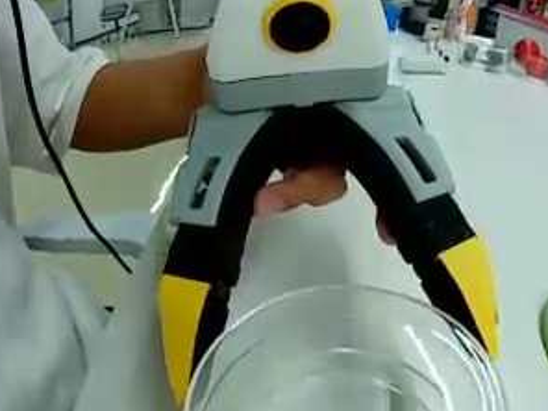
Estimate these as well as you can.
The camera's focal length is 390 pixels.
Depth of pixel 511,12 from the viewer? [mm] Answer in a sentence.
In camera coordinates, pixel 511,12 has a depth of 999 millimeters.
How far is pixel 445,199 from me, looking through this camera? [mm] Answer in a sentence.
From where the picture was taken, pixel 445,199 is about 145 millimeters away.
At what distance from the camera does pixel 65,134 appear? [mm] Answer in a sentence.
The image puts pixel 65,134 at a depth of 324 millimeters.
